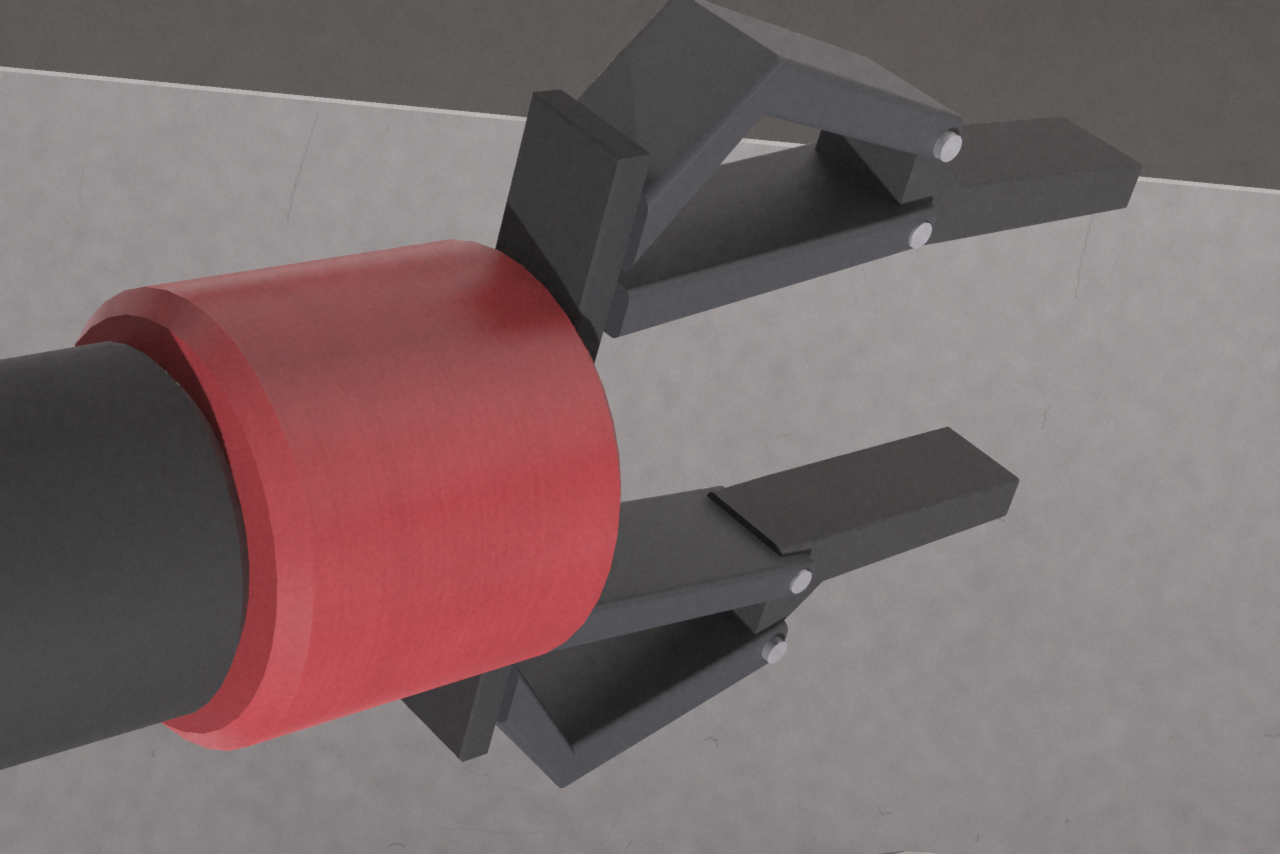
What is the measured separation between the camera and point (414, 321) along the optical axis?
0.306 metres

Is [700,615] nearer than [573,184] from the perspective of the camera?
No

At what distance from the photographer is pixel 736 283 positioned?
13.29 inches

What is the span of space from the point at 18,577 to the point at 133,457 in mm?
21

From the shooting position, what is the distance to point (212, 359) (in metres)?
0.289

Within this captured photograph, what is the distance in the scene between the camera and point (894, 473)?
0.423 meters

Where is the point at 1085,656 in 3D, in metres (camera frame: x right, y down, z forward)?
(0.125, 0.064, 0.659)

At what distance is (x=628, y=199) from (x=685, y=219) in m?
0.029

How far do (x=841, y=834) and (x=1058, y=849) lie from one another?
6.0cm

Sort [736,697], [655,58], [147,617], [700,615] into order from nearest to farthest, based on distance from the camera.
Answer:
[147,617] → [655,58] → [700,615] → [736,697]

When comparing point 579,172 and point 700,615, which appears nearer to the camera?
point 579,172

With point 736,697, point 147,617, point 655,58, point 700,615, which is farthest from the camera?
point 736,697

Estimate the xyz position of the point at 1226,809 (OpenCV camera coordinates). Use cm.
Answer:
(16.3, 10.6, 65.0)

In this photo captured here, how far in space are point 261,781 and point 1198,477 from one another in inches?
10.95

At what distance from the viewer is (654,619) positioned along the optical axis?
0.371m

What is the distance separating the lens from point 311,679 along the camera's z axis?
0.961 feet

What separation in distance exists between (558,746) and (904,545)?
0.262 feet

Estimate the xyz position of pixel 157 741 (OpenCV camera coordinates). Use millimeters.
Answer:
(-135, 88, 654)

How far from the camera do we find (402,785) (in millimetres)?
652

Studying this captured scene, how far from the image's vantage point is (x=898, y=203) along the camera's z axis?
360 millimetres

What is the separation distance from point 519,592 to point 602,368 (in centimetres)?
36.6

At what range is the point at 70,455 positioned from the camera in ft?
0.899
